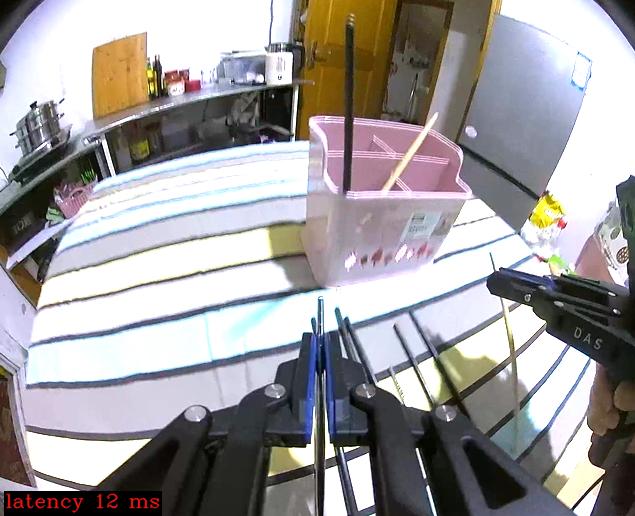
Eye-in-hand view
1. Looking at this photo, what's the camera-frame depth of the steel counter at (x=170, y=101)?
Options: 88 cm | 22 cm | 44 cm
88 cm
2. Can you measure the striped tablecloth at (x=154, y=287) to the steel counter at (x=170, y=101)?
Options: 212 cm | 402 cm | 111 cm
111 cm
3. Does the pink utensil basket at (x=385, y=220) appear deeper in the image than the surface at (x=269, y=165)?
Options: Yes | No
No
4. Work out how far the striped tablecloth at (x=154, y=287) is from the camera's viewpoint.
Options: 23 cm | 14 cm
23 cm
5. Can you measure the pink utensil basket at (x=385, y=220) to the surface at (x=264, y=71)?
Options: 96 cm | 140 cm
140 cm
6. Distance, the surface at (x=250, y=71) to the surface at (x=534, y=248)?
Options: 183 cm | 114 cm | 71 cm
183 cm
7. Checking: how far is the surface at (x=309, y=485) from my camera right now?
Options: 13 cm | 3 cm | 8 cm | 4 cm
13 cm
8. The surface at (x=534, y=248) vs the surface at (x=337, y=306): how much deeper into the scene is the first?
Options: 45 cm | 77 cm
77 cm
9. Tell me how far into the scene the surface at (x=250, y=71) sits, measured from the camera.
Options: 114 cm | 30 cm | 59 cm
114 cm
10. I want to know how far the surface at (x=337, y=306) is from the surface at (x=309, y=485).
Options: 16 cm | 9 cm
16 cm
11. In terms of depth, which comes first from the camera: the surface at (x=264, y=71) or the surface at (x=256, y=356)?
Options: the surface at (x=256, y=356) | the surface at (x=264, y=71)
the surface at (x=256, y=356)
